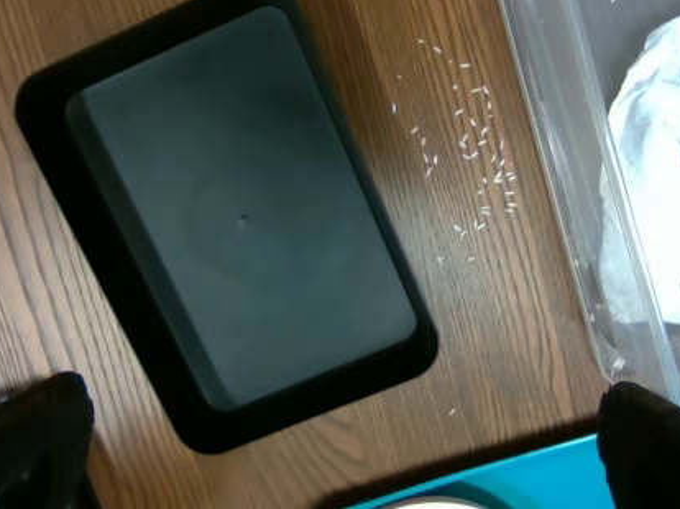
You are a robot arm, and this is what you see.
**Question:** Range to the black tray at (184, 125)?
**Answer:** Around 36 centimeters.

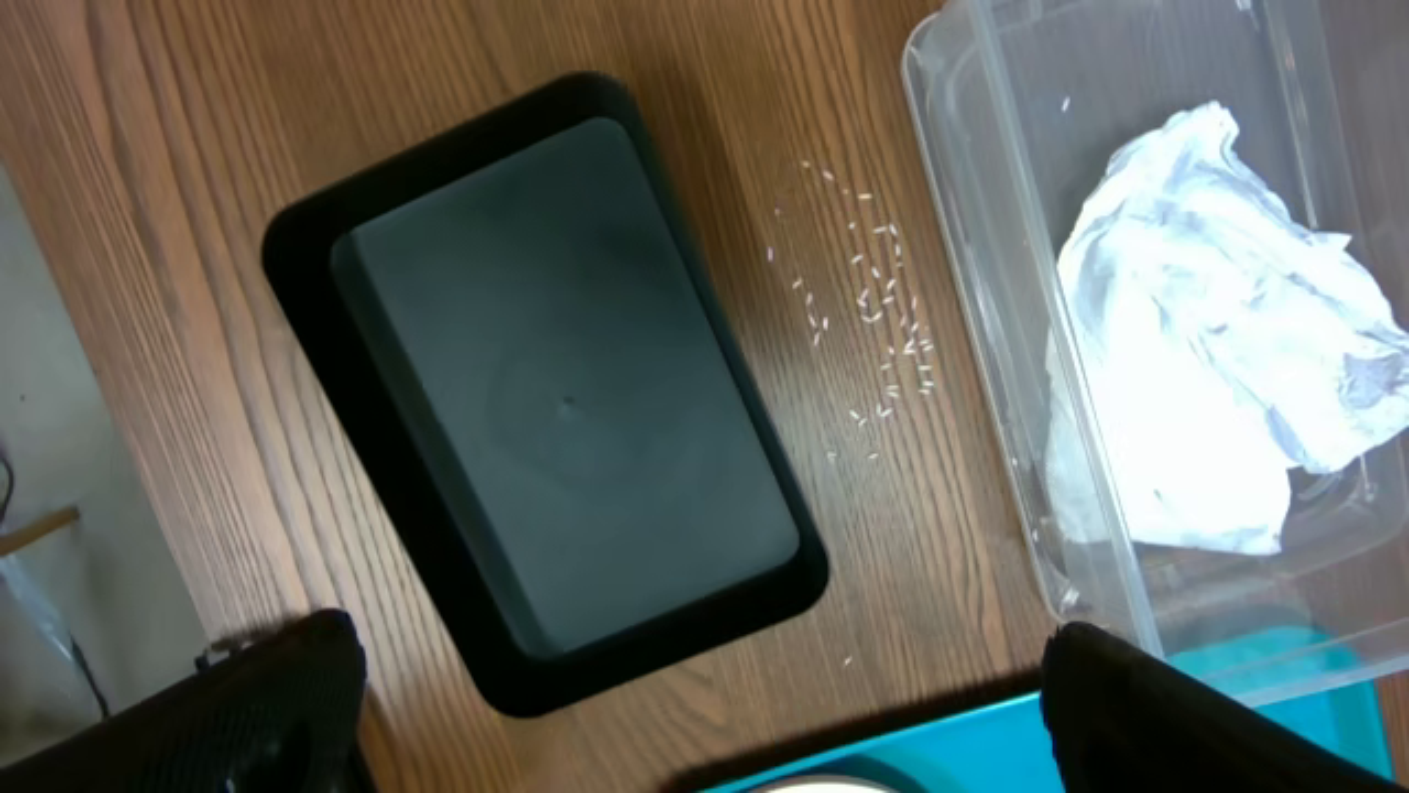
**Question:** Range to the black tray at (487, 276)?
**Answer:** Around 36 centimeters.

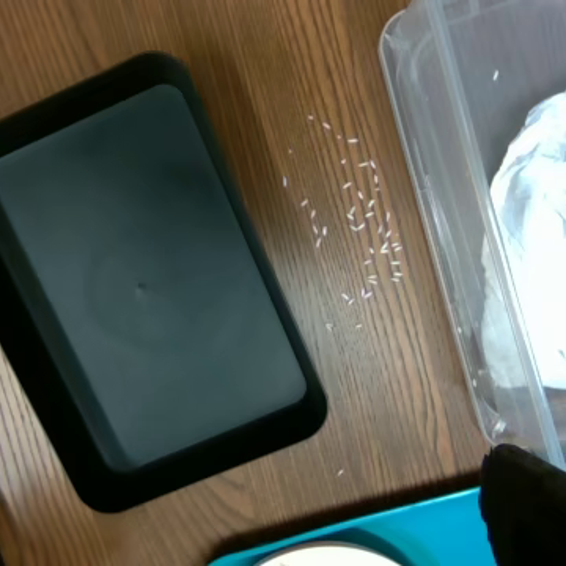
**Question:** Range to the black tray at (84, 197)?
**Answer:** Around 36 centimeters.

